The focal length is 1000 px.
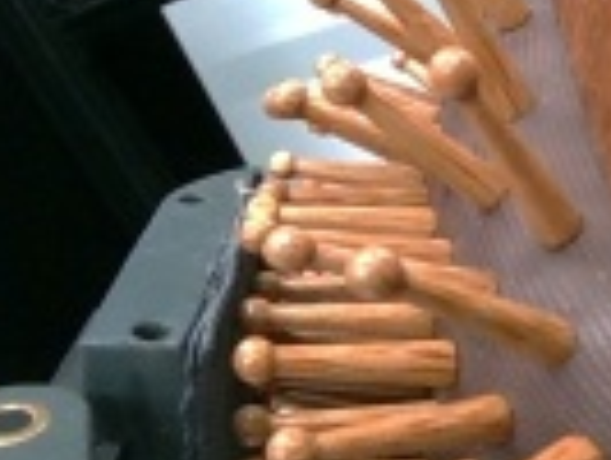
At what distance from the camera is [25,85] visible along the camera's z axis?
1.478 metres

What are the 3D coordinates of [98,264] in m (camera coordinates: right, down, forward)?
(-0.312, 0.051, 1.571)

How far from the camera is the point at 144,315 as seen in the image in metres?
0.090

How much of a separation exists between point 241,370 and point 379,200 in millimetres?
33

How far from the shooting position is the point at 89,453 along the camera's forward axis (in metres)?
0.075

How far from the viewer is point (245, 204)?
0.120 m

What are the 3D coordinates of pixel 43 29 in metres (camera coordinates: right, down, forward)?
(-0.357, -0.277, 1.401)

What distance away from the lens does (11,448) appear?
0.246 feet

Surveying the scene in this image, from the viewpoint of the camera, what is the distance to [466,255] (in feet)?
0.316

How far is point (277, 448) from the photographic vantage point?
0.088 metres

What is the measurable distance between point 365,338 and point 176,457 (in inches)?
0.83

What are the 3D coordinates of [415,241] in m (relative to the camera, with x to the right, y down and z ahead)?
(0.012, 0.001, 0.105)

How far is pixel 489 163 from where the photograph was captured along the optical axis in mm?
92

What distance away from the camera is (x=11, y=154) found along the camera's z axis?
1482mm
